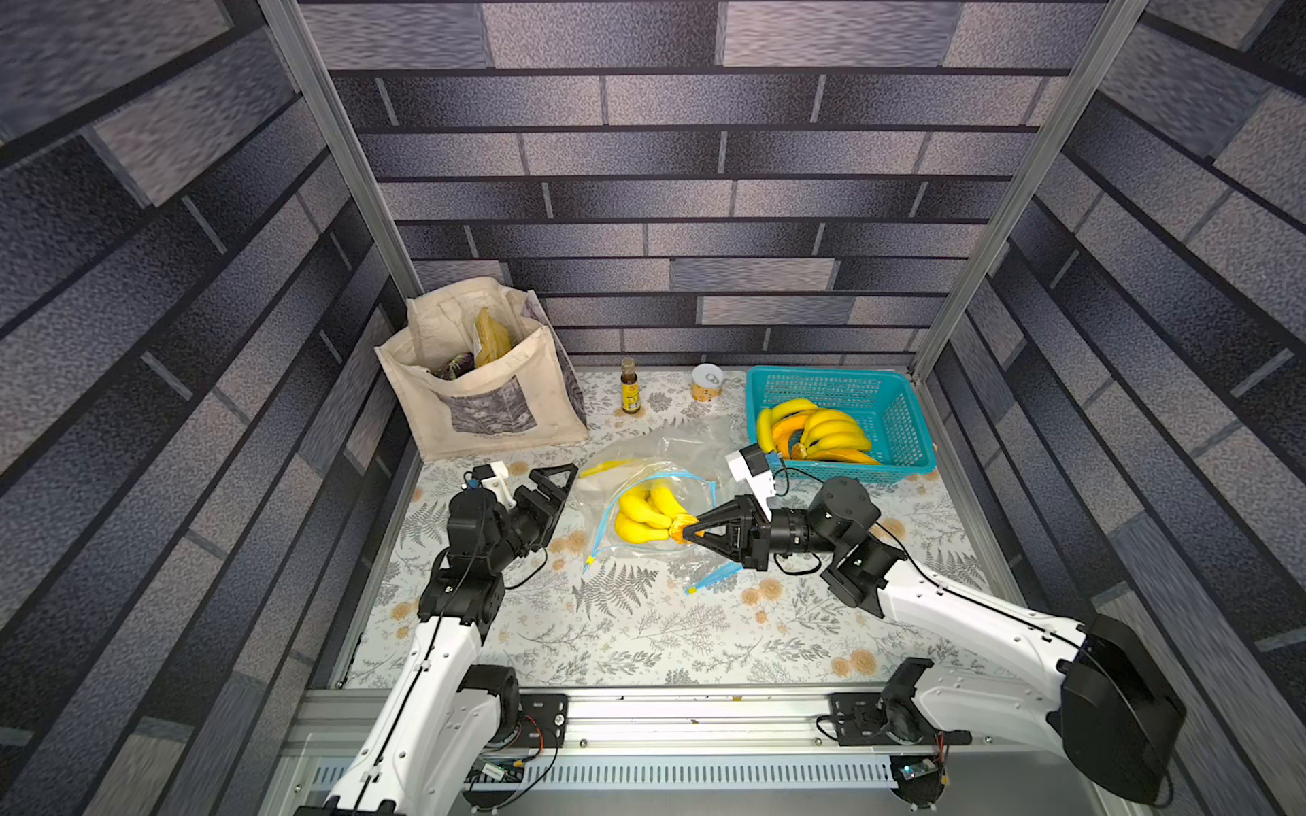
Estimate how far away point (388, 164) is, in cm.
88.5
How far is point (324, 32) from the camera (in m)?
0.732
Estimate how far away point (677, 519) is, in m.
0.639
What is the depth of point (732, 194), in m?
0.939
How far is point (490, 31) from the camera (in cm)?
74.0
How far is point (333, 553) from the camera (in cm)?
84.1
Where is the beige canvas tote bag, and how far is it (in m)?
(479, 367), 0.856 m
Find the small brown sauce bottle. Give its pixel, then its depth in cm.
(630, 381), 108.1 cm
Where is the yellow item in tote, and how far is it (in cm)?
(496, 338), 96.9 cm
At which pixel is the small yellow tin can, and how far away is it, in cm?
(706, 378), 113.7 cm
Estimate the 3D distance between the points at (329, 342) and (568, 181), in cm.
50.3
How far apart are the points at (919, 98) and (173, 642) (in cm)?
128.4
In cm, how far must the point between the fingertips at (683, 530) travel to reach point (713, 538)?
4.4
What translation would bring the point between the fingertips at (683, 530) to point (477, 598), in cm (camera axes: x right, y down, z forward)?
-24.4, 6.2, -7.1
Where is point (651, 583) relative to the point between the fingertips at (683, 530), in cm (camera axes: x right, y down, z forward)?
-4.6, 15.5, 24.9
